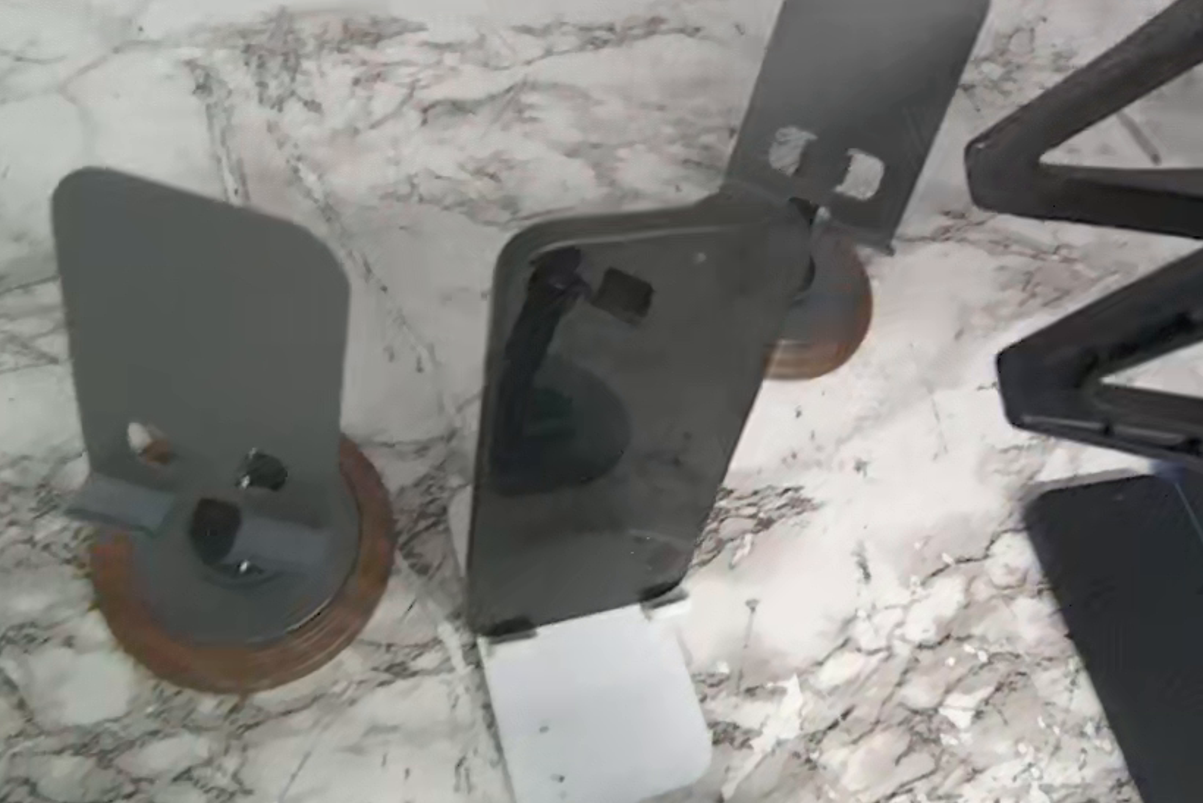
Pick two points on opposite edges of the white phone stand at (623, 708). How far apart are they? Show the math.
Physical size ≈ 6.7 cm
Opposite edges: (498, 738), (696, 691)
Size in pixels = sqrt((696 - 498)^2 + (738 - 691)^2) = 204 px
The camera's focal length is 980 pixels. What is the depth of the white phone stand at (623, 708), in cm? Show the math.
Distance = focal length * physical size / size in pixels = 980 * 6.7 / 204 = 32.2 cm
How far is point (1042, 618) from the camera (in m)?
0.380
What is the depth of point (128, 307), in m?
0.236
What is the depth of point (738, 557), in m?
0.365
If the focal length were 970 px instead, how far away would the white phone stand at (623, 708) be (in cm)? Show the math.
Distance = focal length * physical size / size in pixels = 970 * 6.7 / 204 = 31.9 cm
